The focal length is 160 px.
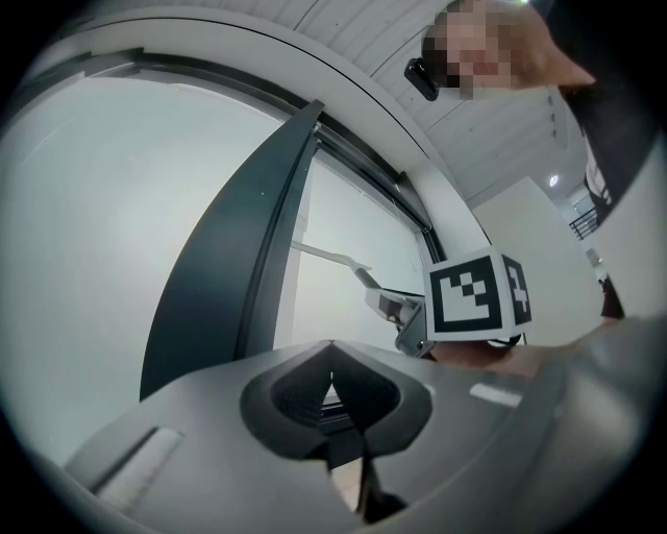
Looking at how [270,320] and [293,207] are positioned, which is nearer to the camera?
[270,320]

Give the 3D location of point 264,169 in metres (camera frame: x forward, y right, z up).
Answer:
(0.213, -0.110, 0.155)

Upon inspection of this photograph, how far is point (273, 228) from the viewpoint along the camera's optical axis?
21.5 centimetres

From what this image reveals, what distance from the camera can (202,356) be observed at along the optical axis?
0.301ft

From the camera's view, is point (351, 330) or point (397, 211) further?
point (397, 211)

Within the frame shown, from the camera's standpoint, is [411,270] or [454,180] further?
[454,180]

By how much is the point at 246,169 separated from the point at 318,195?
0.964 ft

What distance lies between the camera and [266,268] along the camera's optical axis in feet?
0.61

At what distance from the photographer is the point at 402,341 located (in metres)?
0.13

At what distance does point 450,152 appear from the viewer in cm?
122.8

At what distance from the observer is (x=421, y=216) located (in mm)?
795

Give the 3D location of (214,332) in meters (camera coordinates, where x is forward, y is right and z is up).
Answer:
(0.105, -0.098, -0.053)

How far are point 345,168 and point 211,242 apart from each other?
2.013 ft

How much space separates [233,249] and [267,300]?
6.8 centimetres

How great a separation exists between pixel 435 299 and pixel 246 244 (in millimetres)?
186

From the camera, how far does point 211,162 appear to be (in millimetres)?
266

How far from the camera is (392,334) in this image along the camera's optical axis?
1.351ft

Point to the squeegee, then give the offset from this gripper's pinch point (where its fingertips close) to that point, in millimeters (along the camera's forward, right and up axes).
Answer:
[334,258], offset (261, -8, 75)
